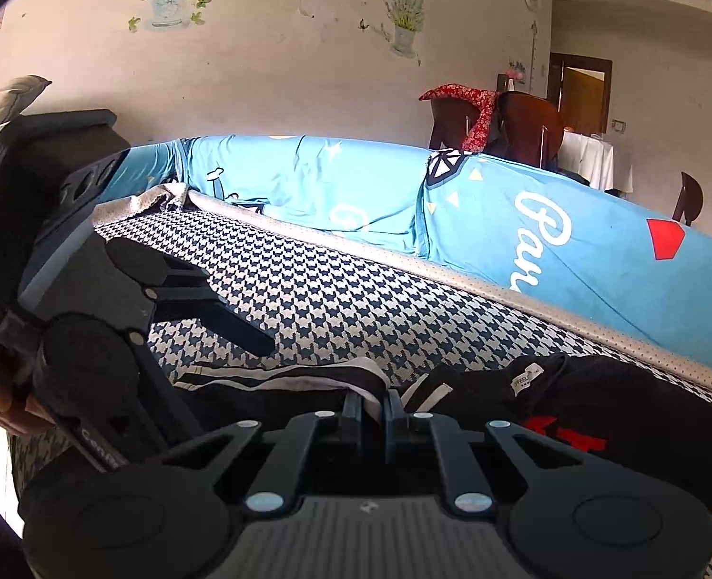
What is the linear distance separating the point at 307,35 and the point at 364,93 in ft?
1.425

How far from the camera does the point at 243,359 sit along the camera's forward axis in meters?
0.314

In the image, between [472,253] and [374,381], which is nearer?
[374,381]

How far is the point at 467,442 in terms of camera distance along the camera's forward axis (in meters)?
0.075

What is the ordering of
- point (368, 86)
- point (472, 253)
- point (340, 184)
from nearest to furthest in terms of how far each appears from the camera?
point (472, 253) < point (340, 184) < point (368, 86)

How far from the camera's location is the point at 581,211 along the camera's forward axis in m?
0.379

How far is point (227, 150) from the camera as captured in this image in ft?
2.442

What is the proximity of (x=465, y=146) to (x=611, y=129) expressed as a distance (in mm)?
2985

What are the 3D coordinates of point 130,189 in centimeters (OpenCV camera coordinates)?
(-55.9, -25.7, 73.1)

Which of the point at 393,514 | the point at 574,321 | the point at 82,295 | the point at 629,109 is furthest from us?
the point at 629,109

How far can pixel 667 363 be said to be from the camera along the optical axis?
0.298m

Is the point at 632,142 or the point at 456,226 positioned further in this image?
the point at 632,142

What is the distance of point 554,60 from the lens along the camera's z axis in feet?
10.526

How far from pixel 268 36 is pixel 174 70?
1.408 feet

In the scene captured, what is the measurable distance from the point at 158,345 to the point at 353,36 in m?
1.728

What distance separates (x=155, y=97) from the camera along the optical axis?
1.067 metres

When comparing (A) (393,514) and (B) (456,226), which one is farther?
(B) (456,226)

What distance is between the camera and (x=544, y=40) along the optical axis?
91.22 inches

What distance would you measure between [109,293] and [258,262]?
0.375m

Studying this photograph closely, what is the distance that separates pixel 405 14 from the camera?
1526 mm

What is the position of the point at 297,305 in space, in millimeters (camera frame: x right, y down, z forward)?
(-66, 18, 396)

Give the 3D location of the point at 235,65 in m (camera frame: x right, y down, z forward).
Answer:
(-0.502, -0.934, 1.197)

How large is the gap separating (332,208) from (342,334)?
0.976 feet
